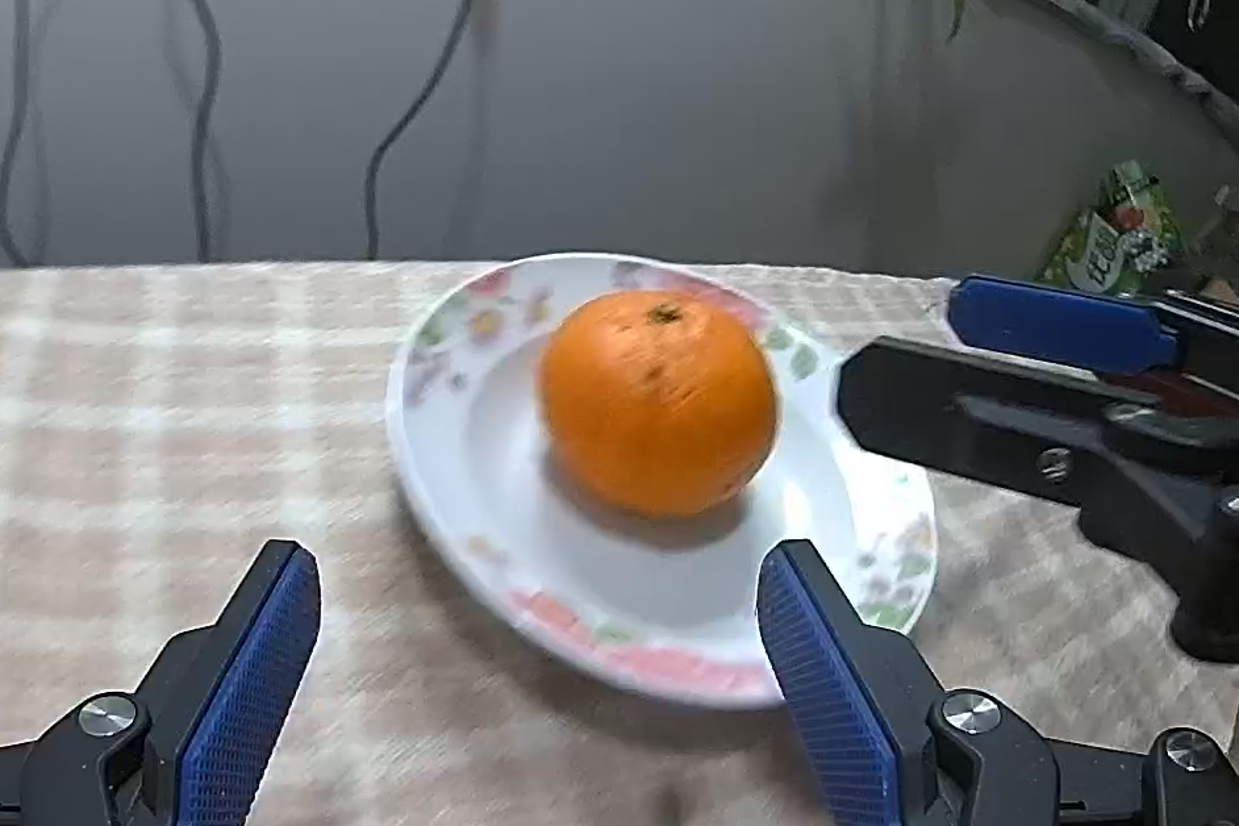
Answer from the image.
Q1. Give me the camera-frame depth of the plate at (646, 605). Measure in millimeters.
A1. 219 millimeters

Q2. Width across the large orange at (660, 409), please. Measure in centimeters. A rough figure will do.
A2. 7 centimeters

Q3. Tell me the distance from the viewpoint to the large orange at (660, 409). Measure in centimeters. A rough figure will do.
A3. 21 centimeters

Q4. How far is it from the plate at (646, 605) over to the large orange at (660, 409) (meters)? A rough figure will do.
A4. 0.06 meters

